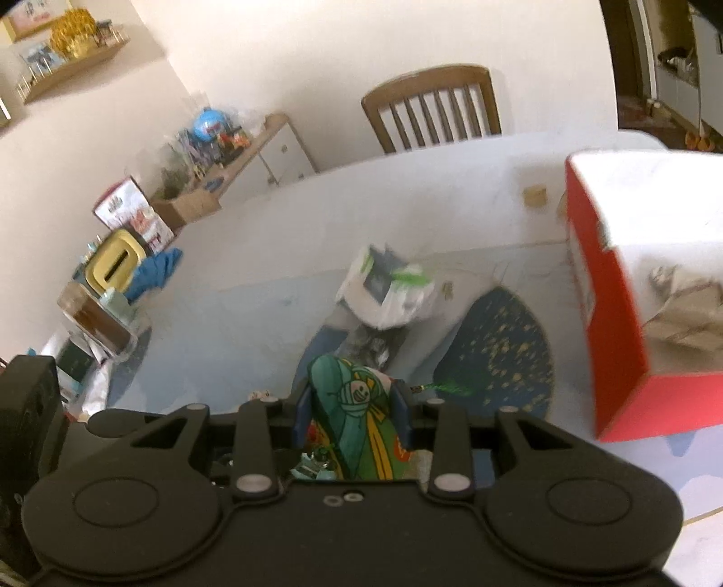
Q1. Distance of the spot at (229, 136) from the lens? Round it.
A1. about 1.05 m

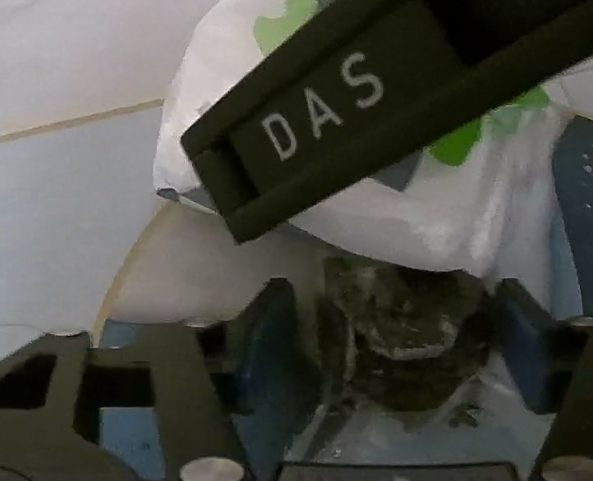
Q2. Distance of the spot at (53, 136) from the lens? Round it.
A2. about 0.21 m

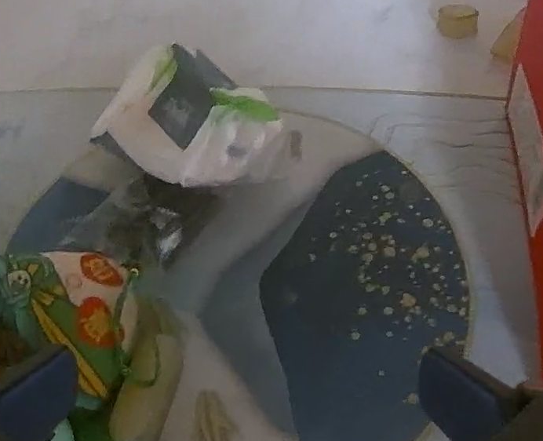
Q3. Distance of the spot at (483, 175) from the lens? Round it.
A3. about 0.32 m

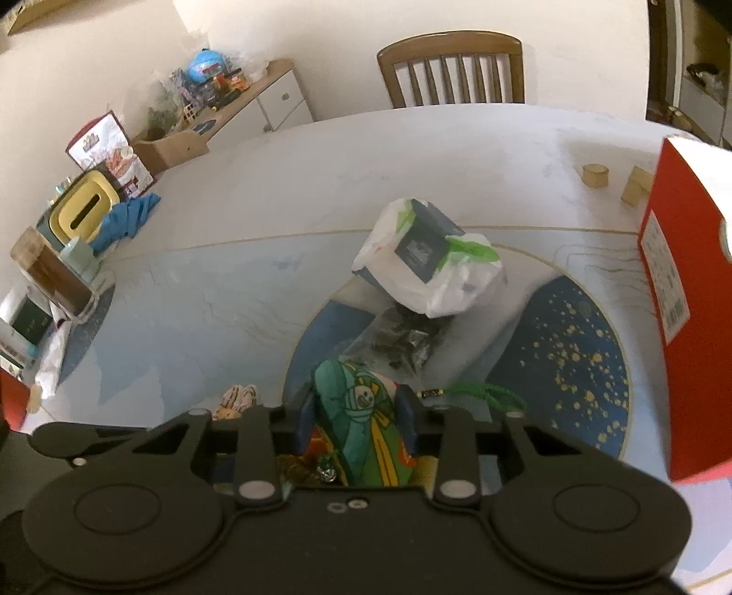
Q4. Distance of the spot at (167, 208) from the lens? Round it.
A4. about 0.54 m

